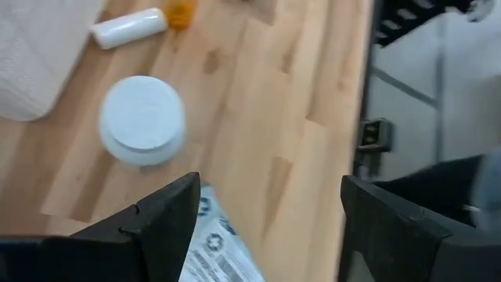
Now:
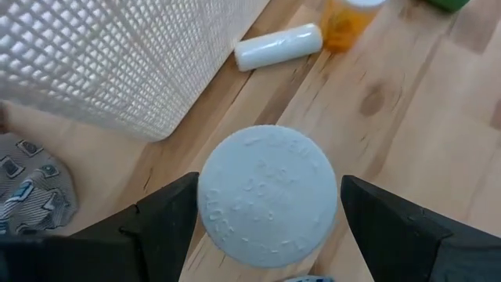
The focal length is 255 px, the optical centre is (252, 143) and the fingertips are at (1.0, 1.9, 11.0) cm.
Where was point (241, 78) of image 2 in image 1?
[105, 55]
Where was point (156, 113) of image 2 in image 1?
[27, 82]
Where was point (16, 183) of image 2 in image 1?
out of view
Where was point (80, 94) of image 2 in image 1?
out of view
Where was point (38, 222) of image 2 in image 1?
out of view
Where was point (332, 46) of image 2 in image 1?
[175, 25]
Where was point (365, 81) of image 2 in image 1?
[204, 49]
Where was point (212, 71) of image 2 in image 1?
[75, 50]
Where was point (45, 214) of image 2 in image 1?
out of view
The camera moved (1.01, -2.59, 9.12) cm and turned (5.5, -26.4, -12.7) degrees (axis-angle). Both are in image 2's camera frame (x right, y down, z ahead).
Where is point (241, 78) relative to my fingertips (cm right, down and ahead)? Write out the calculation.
Match in image 1: (105, 55)
Lens distortion: small, but the point shifts too little to triangulate reliably
Depth by eye ≈ 24.0 cm
Right of the camera = (x - centre x) · depth / focal length = (241 - 252) · 24.0 / 255 = -1.0 cm
Down from the camera = (y - centre y) · depth / focal length = (78 - 143) · 24.0 / 255 = -6.1 cm
From the fingertips = (right, down, depth) - fingertips = (-1.0, -6.1, 24.0) - (1.0, 1.9, 11.0) = (-2.0, -8.0, 13.0) cm
Would closing now pinch that exact spot? no
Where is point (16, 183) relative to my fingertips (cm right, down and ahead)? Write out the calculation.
Match in image 1: out of view, so can't triangulate
Depth by eye ≈ 17.9 cm
Right of the camera ≈ -16.8 cm
Down from the camera ≈ 2.9 cm
From the fingertips = (right, down, depth) - fingertips = (-16.8, 2.9, 17.9) - (1.0, 1.9, 11.0) = (-17.8, 1.0, 6.9) cm
Would closing now pinch that exact spot? no
